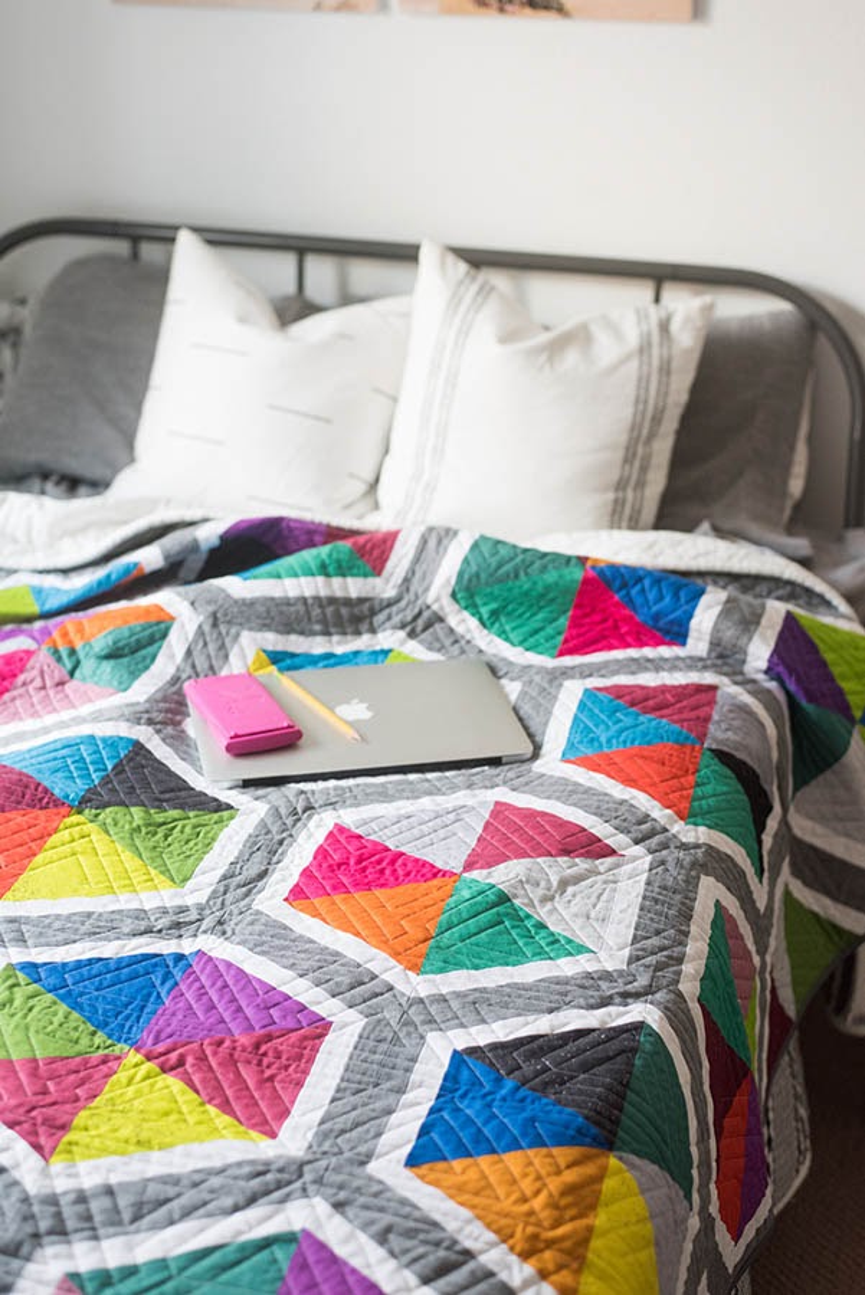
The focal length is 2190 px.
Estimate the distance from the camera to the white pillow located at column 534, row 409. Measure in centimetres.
285
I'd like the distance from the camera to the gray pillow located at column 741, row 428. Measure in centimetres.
297
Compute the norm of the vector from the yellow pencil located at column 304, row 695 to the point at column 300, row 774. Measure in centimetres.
16
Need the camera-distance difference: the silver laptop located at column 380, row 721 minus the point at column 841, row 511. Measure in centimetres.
-76
